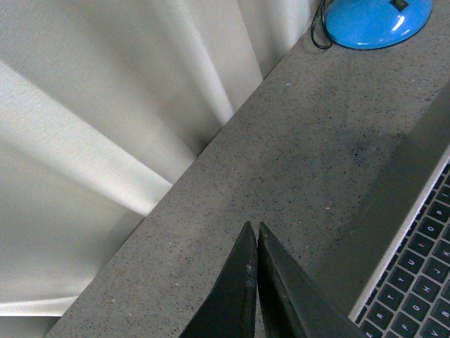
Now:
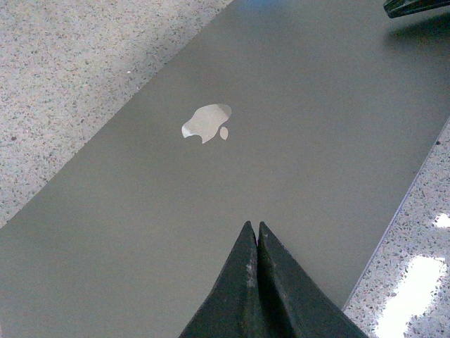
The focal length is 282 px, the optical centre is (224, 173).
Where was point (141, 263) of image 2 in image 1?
out of view
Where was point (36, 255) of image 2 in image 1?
out of view
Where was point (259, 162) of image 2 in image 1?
out of view
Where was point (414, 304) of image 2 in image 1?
out of view
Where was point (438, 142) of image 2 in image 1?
out of view
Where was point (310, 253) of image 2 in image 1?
out of view
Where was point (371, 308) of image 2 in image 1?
out of view
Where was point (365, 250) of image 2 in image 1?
out of view
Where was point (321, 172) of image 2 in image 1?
out of view
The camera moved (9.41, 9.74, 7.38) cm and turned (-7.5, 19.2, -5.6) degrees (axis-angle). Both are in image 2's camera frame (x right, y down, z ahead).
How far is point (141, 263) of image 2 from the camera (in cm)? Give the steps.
In image 1: out of view, so can't triangulate
Depth: about 19.3 cm
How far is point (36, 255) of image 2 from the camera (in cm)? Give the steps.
In image 1: out of view, so can't triangulate
Depth: about 19.8 cm
